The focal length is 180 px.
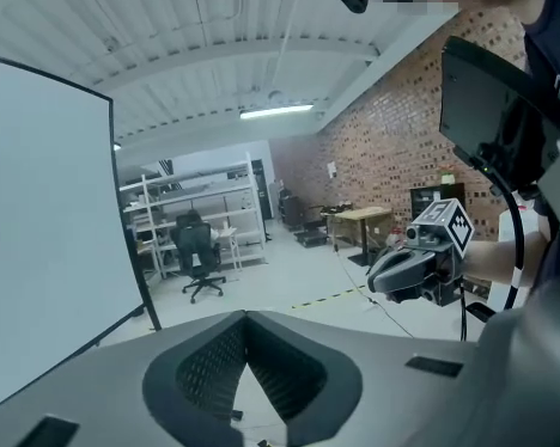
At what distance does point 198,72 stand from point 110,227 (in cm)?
233.6

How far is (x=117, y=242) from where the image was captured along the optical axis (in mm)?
501

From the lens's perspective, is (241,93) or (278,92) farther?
(241,93)

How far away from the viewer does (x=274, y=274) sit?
2.752 meters

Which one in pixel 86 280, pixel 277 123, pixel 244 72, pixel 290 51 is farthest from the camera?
pixel 277 123

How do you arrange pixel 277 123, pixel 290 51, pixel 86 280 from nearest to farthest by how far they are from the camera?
1. pixel 86 280
2. pixel 290 51
3. pixel 277 123

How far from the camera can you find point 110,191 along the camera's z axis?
48.3cm

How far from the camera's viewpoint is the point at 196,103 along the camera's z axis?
2.393 meters

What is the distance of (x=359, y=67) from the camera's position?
83.47 inches

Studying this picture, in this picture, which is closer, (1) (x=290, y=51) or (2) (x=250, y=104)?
(1) (x=290, y=51)

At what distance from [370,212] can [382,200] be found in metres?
0.290

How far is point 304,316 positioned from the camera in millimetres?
1695

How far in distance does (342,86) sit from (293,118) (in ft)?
4.085

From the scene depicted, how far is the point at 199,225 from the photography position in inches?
80.01

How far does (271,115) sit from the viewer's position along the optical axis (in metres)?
3.423

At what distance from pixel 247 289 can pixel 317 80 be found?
3.403 metres

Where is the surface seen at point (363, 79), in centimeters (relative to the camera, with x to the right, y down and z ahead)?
(131.2, -207.0, 217.6)

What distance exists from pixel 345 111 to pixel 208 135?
2652 millimetres

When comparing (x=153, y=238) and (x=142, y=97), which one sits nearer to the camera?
(x=142, y=97)

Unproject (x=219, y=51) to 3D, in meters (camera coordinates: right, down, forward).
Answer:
(-0.552, -1.828, 1.379)

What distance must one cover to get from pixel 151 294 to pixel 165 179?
1987mm

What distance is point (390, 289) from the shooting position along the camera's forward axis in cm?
23.2

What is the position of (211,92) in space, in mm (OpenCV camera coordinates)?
(-974, -2014, 2231)
